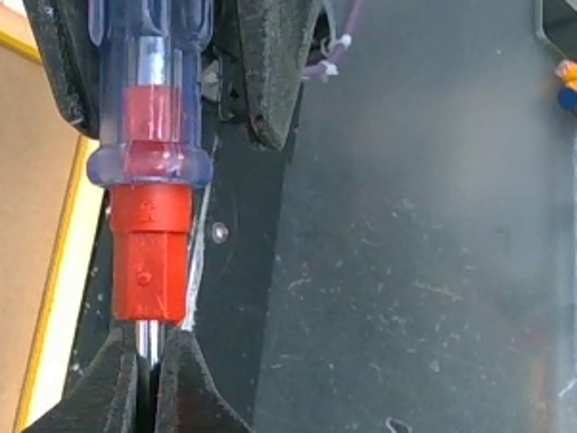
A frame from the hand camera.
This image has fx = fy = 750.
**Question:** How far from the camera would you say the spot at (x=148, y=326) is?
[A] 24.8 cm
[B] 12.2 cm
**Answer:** [B] 12.2 cm

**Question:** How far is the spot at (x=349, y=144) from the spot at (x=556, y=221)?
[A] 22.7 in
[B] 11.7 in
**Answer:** [B] 11.7 in

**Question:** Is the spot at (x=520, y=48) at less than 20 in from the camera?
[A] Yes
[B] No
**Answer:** [B] No

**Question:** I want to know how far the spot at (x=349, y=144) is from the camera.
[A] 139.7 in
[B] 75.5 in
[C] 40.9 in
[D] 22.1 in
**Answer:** [D] 22.1 in

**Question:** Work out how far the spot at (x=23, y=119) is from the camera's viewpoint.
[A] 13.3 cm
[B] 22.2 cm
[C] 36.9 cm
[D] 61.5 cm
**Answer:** [C] 36.9 cm

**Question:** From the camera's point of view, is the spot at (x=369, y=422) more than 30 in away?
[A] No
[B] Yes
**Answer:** [A] No

